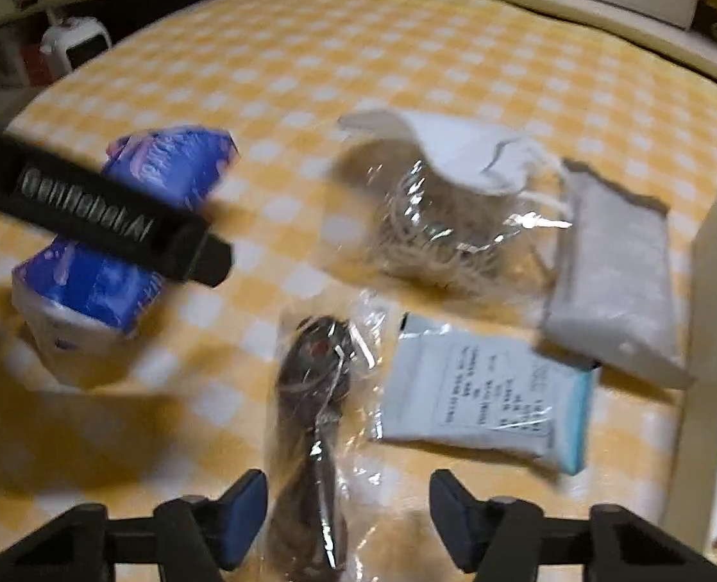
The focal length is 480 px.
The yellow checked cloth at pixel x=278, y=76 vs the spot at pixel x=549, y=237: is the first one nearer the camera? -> No.
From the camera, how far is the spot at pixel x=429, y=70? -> 36.9cm.
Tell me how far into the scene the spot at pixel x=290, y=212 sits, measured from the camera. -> 27.7cm.
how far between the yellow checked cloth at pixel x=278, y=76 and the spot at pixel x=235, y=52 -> 7.5cm.
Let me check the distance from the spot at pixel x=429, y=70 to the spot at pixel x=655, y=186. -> 20.1cm.
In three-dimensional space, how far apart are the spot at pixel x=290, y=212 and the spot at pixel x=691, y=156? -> 32.0cm.
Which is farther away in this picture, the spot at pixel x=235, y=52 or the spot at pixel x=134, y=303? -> The spot at pixel x=235, y=52.
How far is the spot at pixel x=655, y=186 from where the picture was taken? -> 28.8cm.
